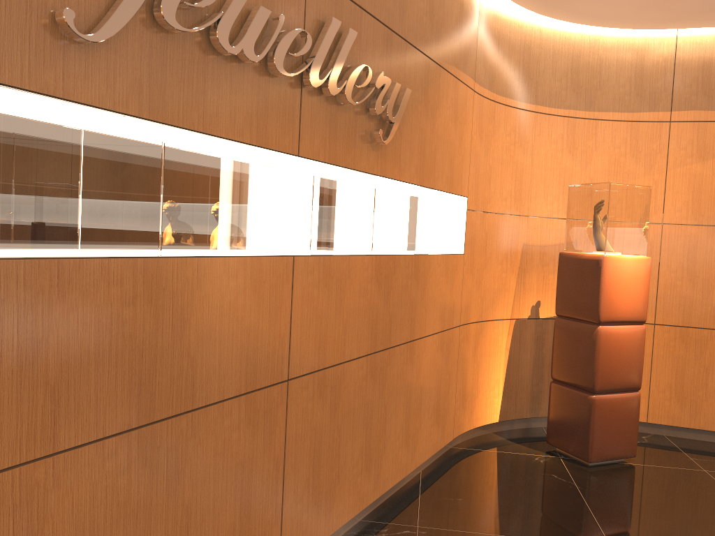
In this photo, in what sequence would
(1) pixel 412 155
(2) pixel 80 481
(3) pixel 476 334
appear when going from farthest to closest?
1. (3) pixel 476 334
2. (1) pixel 412 155
3. (2) pixel 80 481

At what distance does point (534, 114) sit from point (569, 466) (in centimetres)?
269

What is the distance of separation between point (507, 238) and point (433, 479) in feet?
6.40

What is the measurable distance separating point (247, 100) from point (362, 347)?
141cm

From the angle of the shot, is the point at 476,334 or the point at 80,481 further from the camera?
the point at 476,334

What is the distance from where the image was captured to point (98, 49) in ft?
5.41

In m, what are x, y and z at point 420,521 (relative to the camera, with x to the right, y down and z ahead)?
(0.35, 1.39, 3.39)

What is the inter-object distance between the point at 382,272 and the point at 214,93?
1.49 m

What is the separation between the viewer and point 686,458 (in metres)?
4.63

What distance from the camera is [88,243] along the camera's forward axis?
5.48ft

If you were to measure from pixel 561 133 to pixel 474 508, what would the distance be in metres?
3.06

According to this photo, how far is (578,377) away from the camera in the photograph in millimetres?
4417

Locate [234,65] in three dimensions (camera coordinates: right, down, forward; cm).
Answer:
(-42, -70, 213)

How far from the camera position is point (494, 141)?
15.3ft

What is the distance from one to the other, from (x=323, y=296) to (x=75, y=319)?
1262 millimetres

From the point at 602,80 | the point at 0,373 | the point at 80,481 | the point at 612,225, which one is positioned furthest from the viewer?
the point at 602,80

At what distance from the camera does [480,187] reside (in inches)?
180

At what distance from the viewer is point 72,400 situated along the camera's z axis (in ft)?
5.44

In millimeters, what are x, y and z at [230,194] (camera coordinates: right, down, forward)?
(-445, -257, 2163)

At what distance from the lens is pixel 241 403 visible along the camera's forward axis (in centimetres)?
230

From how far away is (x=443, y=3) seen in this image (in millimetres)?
3742

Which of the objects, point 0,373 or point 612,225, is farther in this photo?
point 612,225

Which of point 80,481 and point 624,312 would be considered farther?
point 624,312
